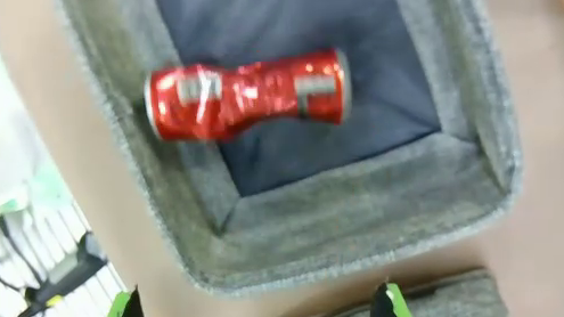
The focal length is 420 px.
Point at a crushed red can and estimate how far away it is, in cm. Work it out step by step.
Location: (197, 100)
Opposite edges: (146, 109), (350, 87)
Size in pixels = √((350 - 146)² + (109 - 87)²) = 205 px
Physical size ≈ 12.8 cm
Depth = focal length × physical size / size in pixels = 420 × 12.8 / 205 = 26.2 cm
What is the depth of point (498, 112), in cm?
19.2
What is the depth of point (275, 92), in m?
0.243
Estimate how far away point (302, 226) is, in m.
0.308
